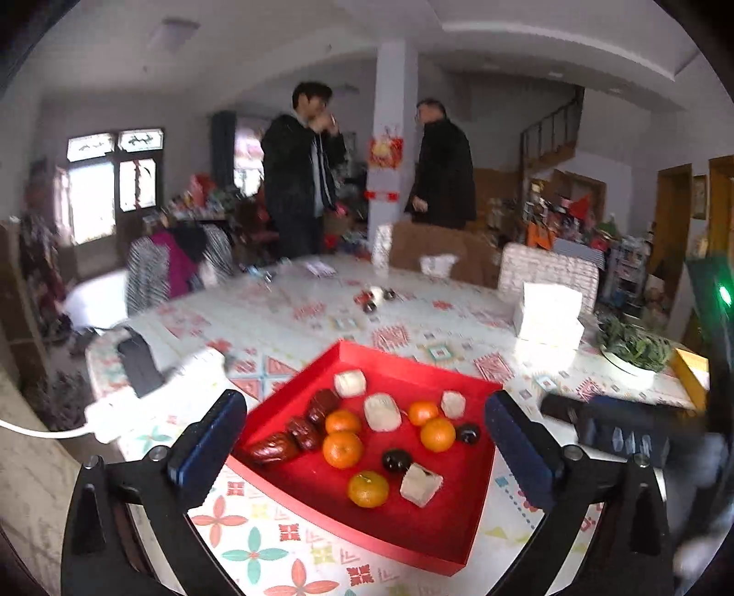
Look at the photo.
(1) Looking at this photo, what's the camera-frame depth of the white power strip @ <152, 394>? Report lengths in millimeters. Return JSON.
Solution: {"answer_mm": 257}
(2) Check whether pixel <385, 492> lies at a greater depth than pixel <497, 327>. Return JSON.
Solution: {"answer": false}
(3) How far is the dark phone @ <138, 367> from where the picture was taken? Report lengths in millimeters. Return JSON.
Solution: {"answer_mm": 238}
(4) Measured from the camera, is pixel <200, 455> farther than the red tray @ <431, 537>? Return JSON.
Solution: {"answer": false}
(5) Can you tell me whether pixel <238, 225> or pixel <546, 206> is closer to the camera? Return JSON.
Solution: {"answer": "pixel <546, 206>"}
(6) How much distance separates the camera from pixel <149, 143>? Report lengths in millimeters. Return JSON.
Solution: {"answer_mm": 3127}
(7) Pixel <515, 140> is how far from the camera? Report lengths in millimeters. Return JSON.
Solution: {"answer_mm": 3682}
